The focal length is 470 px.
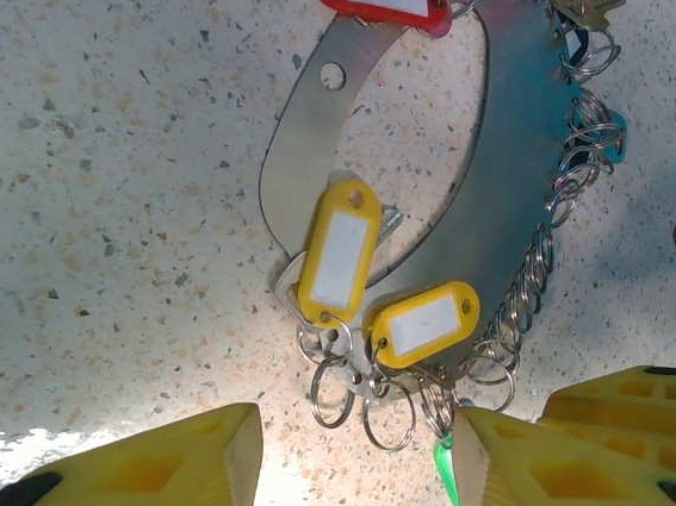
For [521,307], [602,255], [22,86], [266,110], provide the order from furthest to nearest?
[602,255] > [521,307] > [266,110] > [22,86]

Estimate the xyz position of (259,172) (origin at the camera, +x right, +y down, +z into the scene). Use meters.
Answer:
(-0.023, -0.024, 0.140)

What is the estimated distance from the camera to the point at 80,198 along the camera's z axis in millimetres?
118

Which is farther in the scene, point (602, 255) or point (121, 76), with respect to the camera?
point (602, 255)

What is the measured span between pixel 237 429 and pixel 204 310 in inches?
2.44

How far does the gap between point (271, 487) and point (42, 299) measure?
8.9 centimetres

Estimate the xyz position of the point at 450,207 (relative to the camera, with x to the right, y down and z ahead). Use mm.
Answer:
(42, -17, 175)

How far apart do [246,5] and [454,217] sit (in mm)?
101

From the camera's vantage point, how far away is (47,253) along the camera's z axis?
116mm

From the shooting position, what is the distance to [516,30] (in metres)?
0.184

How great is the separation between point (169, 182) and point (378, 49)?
0.082m

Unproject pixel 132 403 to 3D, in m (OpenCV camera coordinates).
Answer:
(-0.056, 0.041, 0.127)

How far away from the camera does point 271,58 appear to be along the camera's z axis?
0.139 metres

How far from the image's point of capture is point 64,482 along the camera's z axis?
64 mm

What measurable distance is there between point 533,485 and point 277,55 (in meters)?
0.128

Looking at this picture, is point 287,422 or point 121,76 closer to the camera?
point 121,76

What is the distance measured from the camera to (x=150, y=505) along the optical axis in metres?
0.060

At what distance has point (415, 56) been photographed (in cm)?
16.4

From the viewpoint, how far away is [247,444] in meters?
0.083

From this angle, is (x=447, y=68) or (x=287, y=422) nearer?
(x=287, y=422)

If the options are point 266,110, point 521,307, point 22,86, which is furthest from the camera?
point 521,307

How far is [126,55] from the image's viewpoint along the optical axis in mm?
121

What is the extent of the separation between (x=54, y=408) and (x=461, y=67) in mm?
171
